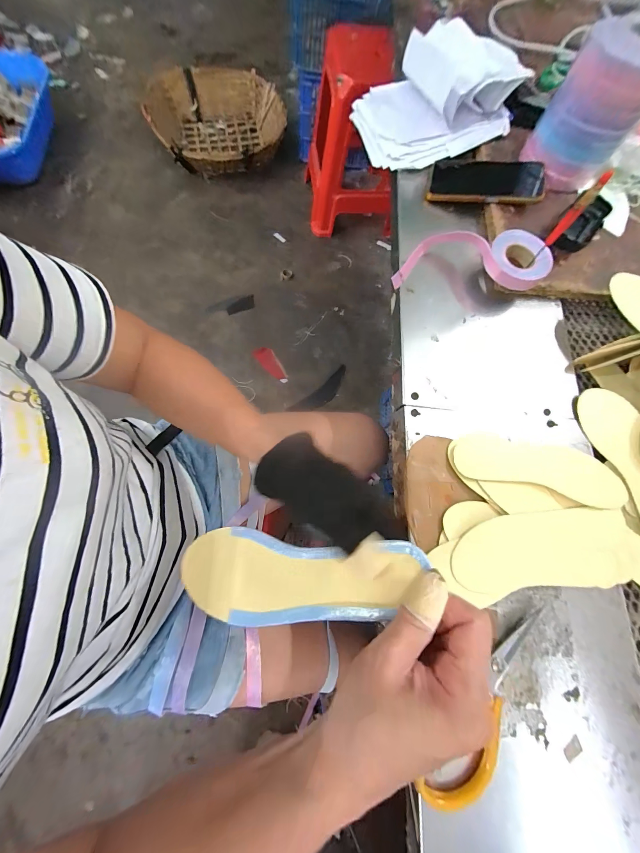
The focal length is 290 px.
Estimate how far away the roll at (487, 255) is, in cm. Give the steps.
Opposite edges: (399, 267), (553, 266)
Physical size ≈ 20.9 cm
Apparent size = √((553 − 399)² + (267 − 266)²) = 154 px
Distance = focal length × physical size ÷ apparent size = 290 × 20.9 ÷ 154 = 39.4 cm
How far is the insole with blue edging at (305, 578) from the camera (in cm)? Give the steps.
Opposite edges: (180, 569), (429, 569)
Physical size ≈ 18.1 cm
Apparent size = 429 − 180 = 249 px
Distance = focal length × physical size ÷ apparent size = 290 × 18.1 ÷ 249 = 21.1 cm
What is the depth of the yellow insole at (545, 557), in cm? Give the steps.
Opposite edges: (450, 558), (639, 544)
Physical size ≈ 20.2 cm
Apparent size = √((639 − 450)² + (558 − 544)²) = 190 px
Distance = focal length × physical size ÷ apparent size = 290 × 20.2 ÷ 190 = 30.8 cm
